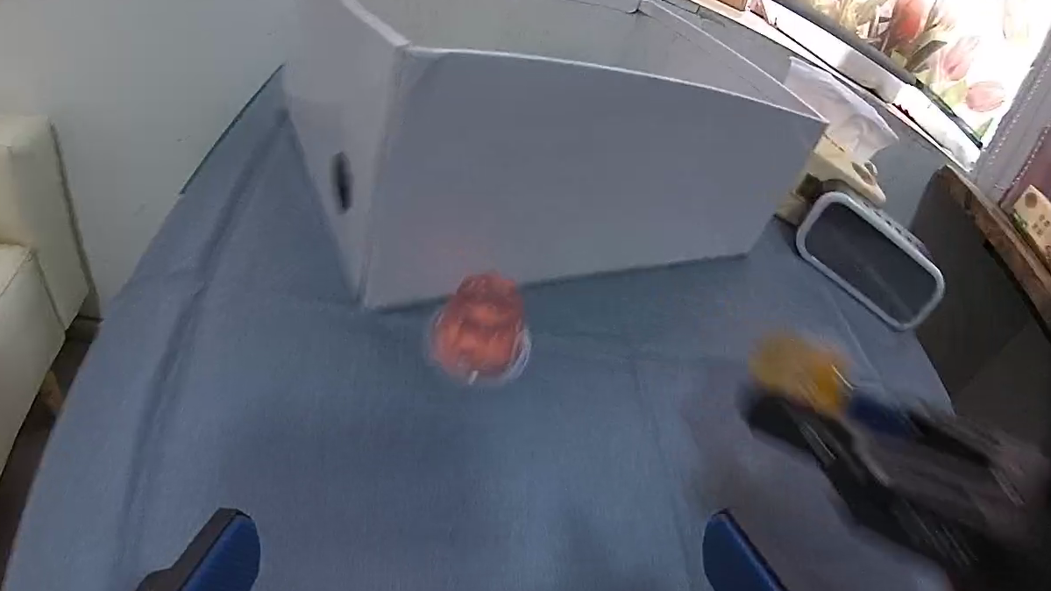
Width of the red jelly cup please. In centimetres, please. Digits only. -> 4
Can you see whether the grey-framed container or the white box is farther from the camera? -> grey-framed container
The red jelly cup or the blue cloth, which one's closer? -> blue cloth
